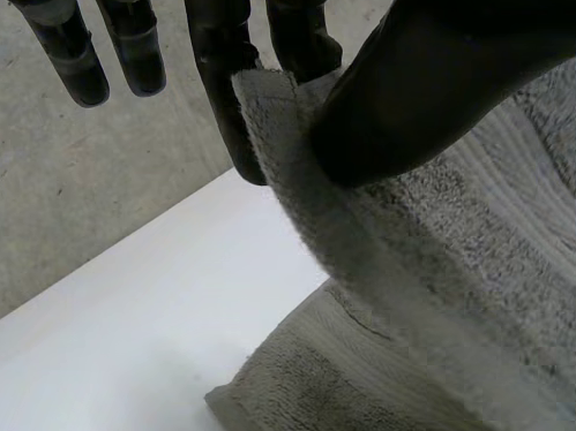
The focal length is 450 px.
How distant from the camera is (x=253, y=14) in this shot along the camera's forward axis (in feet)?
2.346

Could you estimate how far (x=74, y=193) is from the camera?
1.958 ft

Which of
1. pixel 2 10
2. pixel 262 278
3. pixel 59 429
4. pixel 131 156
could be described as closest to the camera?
pixel 59 429

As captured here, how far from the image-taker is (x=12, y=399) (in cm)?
39.5

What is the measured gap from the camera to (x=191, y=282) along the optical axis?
0.457m

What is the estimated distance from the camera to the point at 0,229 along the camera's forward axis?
55.3 cm

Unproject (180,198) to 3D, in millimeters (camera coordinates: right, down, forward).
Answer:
(-162, -25, 683)

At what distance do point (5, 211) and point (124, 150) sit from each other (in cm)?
16.7

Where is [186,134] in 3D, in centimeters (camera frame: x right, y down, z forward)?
(-15.2, -12.2, 67.7)

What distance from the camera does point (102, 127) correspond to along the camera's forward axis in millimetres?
607

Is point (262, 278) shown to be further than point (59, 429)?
Yes

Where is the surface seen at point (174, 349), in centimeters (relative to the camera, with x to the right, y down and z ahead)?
(-9.3, 11.1, 36.9)

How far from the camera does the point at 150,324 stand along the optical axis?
0.415 metres

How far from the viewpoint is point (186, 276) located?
472 mm

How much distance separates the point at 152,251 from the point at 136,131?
0.186 meters

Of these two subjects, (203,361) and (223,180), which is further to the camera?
(223,180)

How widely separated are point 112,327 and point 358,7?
0.703m

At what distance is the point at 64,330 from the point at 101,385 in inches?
5.29

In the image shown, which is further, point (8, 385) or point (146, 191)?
point (146, 191)

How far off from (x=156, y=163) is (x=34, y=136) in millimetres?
160

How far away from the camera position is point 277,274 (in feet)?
1.351

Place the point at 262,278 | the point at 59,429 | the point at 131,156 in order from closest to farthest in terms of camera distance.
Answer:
the point at 59,429 < the point at 262,278 < the point at 131,156

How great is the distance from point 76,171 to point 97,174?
2.7 cm
